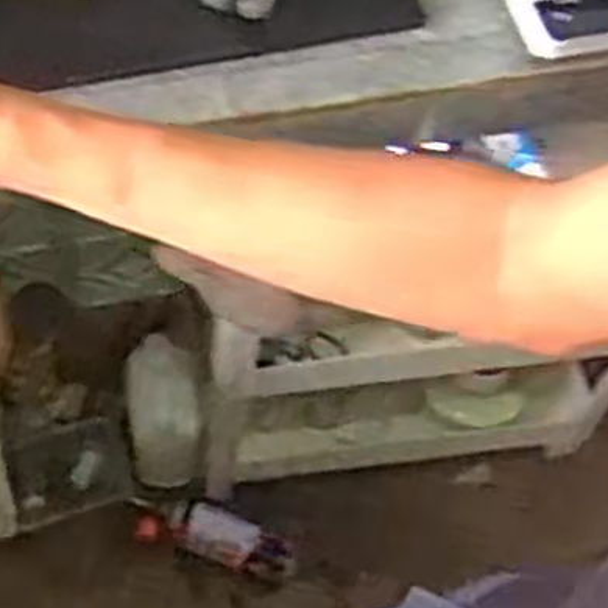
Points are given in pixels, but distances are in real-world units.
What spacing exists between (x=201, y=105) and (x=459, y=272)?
0.341 metres

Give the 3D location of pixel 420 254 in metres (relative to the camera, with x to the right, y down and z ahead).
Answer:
(0.052, -0.023, 0.553)

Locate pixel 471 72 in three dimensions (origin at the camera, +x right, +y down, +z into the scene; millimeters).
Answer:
(124, -172, 892)

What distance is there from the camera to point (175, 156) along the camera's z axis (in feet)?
1.757

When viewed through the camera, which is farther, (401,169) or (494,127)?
(494,127)

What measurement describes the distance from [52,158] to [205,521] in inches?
43.22

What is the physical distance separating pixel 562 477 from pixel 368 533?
0.254 meters

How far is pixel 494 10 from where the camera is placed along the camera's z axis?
3.052ft

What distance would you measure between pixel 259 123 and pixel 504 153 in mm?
271

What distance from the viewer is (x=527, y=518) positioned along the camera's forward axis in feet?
5.268

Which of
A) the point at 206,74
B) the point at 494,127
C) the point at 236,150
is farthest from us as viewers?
the point at 494,127

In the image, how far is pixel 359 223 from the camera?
55.3cm

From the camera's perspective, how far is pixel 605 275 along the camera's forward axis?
51.8 centimetres

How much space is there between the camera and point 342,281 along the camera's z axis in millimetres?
566

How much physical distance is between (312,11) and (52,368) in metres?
0.932

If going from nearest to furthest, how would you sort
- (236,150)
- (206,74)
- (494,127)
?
(236,150) < (206,74) < (494,127)

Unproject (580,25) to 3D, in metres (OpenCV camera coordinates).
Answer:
(0.199, -0.202, 0.878)

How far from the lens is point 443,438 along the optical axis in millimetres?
1554

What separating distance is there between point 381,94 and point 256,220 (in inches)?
13.74

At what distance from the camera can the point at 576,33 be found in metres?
0.877

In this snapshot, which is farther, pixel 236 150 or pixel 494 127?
pixel 494 127

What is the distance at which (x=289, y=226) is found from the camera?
551 mm
